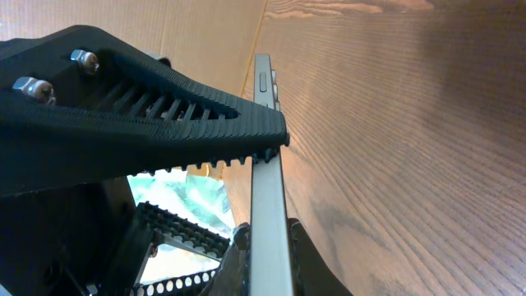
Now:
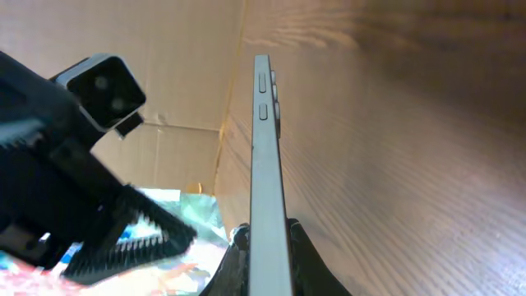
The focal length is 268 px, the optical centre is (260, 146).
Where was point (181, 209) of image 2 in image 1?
[186, 190]
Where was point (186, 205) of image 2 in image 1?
[191, 187]
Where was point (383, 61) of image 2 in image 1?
[472, 21]
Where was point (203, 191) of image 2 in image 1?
[210, 175]
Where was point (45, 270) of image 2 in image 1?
moved
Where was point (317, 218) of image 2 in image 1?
[355, 210]
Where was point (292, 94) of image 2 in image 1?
[329, 69]
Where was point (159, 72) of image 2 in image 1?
[174, 43]
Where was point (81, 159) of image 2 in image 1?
moved
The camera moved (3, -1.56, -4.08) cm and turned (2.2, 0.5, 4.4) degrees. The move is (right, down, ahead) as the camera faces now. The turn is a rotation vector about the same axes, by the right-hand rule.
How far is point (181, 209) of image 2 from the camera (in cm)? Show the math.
Match in image 1: (186, 190)
Lens distortion: small
Corrected for the turn = (186, 190) rotated by (-2.2, -0.5, -4.4) degrees = (187, 206)
Disparity in x = 187 − 181 = 6 px, too small to triangulate
Depth by eye ≈ 85.6 cm
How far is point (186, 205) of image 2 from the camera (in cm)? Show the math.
Match in image 1: (191, 187)
Lens distortion: small
Corrected for the turn = (191, 187) rotated by (-2.2, -0.5, -4.4) degrees = (192, 203)
Disparity in x = 192 − 186 = 6 px, too small to triangulate
Depth by eye ≈ 85.7 cm
